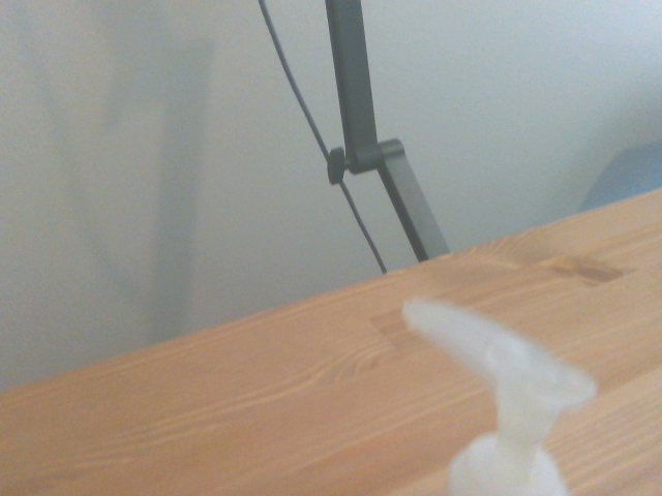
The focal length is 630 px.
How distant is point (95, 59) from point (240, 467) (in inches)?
17.00

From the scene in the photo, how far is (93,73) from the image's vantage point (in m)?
0.60

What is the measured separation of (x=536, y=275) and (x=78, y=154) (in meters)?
0.45

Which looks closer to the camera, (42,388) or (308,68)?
(42,388)

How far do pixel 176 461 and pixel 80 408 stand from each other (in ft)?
0.24

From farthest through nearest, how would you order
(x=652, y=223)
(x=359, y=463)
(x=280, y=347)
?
1. (x=652, y=223)
2. (x=280, y=347)
3. (x=359, y=463)

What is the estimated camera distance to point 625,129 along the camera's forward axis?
102.3cm

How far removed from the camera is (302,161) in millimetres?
760

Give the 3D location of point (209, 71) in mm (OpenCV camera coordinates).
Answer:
(-125, -183, 652)

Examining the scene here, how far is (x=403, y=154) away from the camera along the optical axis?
0.62 metres

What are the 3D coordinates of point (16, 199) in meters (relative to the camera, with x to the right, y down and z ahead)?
(-0.311, -0.048, 0.628)

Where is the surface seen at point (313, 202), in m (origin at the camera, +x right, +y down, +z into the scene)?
(-0.021, -0.059, 0.798)

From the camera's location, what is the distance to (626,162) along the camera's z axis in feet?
3.50

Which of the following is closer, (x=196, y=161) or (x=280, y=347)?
(x=280, y=347)

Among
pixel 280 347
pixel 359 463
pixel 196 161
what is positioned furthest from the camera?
pixel 196 161

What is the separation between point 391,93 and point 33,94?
15.78 inches

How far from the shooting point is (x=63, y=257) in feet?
2.23

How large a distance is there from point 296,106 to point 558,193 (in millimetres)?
514

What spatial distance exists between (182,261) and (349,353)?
0.39 meters

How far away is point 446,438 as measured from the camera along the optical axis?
352 mm

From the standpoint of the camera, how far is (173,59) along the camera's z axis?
0.63 m

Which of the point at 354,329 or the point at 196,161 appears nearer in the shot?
the point at 354,329

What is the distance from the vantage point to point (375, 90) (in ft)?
2.51
